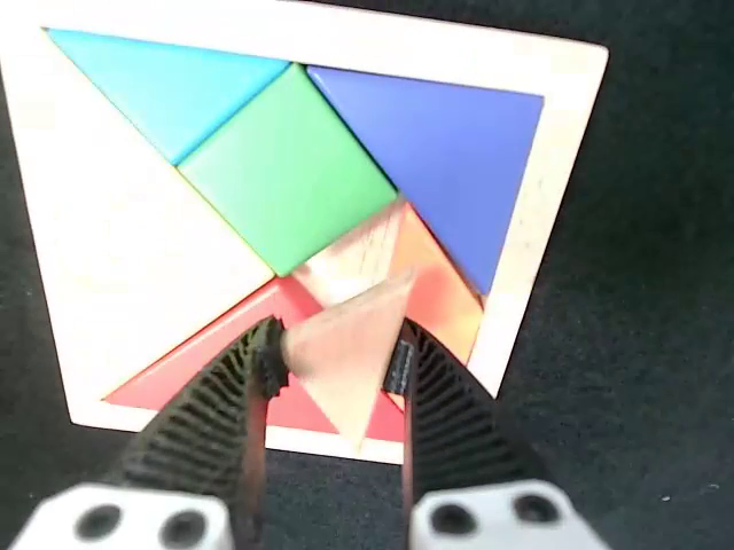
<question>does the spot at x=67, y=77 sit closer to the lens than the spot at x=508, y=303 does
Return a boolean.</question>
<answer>True</answer>
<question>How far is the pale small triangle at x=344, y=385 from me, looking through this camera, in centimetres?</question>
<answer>Somewhere near 11.4 cm.</answer>
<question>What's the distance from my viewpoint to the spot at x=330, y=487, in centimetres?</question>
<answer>17.5 cm.</answer>
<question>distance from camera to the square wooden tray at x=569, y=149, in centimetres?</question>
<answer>It's 11.5 cm away.</answer>
